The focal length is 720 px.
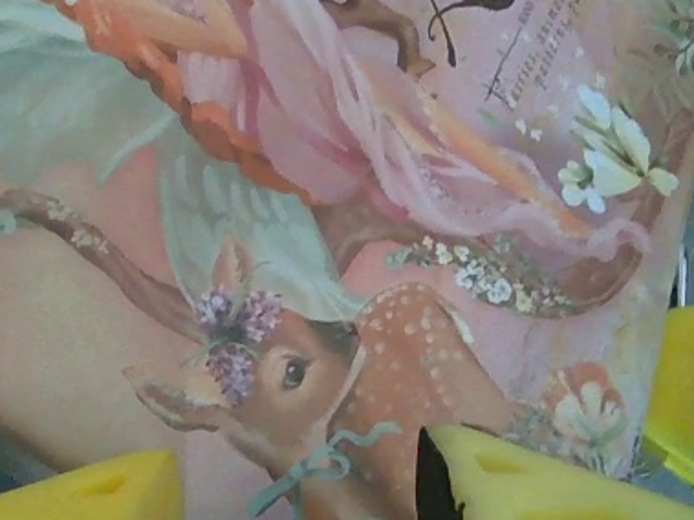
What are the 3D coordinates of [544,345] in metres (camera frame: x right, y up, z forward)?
(0.042, -0.018, 0.159)

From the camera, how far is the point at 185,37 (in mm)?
135

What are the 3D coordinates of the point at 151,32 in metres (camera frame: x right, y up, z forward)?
(-0.037, 0.043, 0.132)

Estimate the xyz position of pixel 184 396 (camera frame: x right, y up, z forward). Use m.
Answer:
(-0.027, -0.022, 0.119)

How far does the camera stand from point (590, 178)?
0.18m

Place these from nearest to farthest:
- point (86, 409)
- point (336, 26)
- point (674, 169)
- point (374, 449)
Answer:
point (86, 409) < point (374, 449) < point (336, 26) < point (674, 169)

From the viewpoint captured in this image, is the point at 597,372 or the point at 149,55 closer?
the point at 149,55

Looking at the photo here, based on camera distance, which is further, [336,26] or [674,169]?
[674,169]

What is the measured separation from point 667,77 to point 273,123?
132 mm

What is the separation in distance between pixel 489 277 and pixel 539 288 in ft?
0.04

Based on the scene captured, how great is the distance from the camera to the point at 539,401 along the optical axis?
0.502 ft

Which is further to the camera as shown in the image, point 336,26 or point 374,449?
point 336,26

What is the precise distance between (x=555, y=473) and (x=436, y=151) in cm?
9.3

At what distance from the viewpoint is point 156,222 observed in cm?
12.4

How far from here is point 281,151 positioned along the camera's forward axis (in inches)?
5.49

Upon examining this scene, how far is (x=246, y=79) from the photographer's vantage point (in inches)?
5.49

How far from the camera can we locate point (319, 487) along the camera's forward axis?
126 millimetres

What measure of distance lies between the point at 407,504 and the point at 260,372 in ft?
0.12

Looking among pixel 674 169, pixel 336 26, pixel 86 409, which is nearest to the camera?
pixel 86 409

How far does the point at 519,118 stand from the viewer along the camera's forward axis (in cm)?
17.8

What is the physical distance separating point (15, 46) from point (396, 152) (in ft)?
0.26

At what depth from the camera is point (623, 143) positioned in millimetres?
195
